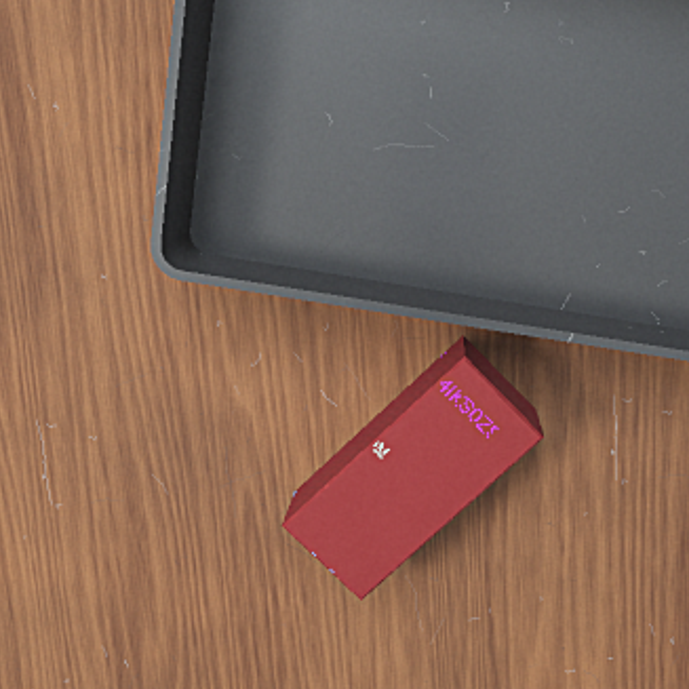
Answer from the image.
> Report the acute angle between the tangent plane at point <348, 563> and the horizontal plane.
0 deg
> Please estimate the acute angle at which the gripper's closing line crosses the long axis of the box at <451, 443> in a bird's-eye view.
45 deg
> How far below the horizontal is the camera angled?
75 deg
